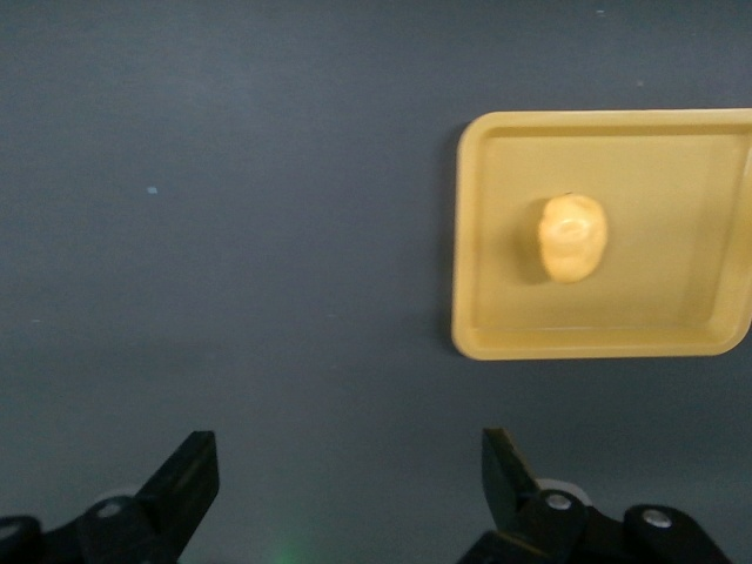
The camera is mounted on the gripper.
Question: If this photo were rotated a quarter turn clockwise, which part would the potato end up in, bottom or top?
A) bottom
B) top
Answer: A) bottom

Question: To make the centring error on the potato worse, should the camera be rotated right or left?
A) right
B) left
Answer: B) left

